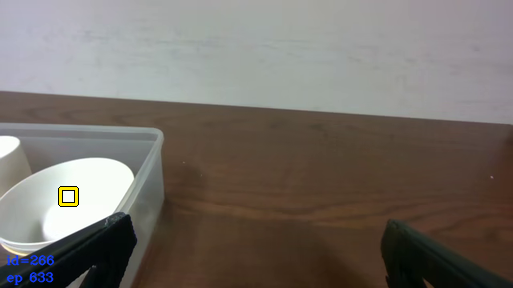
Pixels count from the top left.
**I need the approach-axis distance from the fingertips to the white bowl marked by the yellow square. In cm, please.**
15.4 cm or so.

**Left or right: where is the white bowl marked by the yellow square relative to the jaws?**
Pretty sure it's left.

